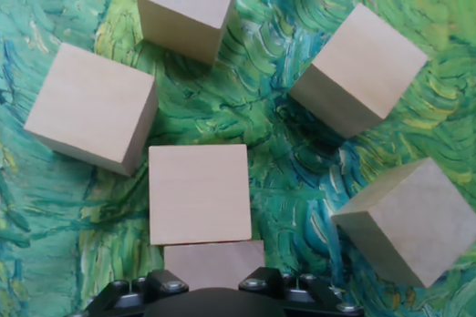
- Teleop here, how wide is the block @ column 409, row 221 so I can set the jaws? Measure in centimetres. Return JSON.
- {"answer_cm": 7.8}
